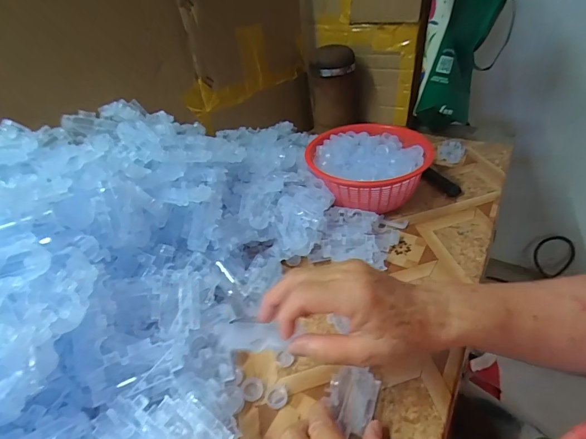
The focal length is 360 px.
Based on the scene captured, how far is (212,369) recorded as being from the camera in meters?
0.334

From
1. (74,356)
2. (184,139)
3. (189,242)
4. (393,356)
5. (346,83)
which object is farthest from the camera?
(346,83)

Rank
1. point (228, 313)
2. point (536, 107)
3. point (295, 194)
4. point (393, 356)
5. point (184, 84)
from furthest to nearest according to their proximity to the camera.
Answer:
point (536, 107) → point (184, 84) → point (295, 194) → point (228, 313) → point (393, 356)

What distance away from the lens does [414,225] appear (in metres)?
0.521

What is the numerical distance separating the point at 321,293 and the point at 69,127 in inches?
16.45

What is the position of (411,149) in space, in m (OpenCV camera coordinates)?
(0.184, -0.108, 0.554)

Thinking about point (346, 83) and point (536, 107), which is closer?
point (346, 83)

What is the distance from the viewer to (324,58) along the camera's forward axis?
80.7cm

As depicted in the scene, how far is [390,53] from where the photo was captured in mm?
743

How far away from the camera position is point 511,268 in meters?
1.335

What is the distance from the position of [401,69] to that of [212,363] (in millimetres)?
675

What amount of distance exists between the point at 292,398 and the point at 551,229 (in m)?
1.286

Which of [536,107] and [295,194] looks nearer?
[295,194]

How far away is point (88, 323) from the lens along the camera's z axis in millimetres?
302

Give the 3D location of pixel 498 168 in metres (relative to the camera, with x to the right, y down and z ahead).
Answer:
(0.349, -0.086, 0.608)

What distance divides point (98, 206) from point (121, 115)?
0.552ft

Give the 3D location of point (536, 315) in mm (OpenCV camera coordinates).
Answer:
(194, 77, 287)

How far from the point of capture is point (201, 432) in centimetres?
26.5

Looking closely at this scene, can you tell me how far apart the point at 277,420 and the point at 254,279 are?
0.148 metres

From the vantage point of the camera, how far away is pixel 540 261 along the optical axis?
1.306 metres

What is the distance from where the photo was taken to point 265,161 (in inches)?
22.79

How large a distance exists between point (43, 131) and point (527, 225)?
55.54 inches

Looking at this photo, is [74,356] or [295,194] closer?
[74,356]
